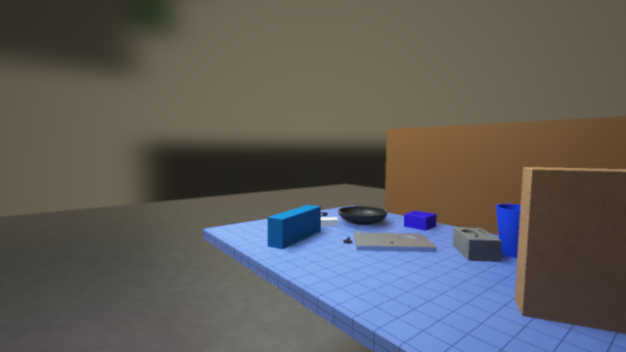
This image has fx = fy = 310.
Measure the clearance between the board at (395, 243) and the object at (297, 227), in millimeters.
95 millimeters
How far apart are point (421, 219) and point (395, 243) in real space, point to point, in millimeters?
203 millimeters
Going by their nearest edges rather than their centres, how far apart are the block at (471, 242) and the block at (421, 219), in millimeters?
130 millimeters
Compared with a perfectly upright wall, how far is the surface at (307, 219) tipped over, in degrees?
0 deg
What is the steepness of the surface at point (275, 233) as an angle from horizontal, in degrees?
90 deg
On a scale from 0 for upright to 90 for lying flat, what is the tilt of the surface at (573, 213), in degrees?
0 deg
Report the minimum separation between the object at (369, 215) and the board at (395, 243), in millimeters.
80 millimeters
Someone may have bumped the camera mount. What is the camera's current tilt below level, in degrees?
5 deg
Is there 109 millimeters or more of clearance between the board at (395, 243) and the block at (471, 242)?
no
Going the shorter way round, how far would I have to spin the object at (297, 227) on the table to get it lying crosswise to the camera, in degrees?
60 deg
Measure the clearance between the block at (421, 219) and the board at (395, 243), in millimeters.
76 millimeters
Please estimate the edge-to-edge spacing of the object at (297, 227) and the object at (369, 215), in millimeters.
88 millimeters
